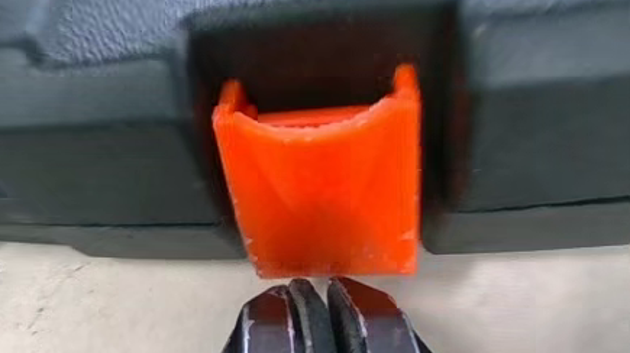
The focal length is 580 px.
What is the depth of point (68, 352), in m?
0.115
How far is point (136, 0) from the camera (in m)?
0.074
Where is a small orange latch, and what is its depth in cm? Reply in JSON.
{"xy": [323, 181], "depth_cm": 7.4}
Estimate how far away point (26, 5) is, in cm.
7.6
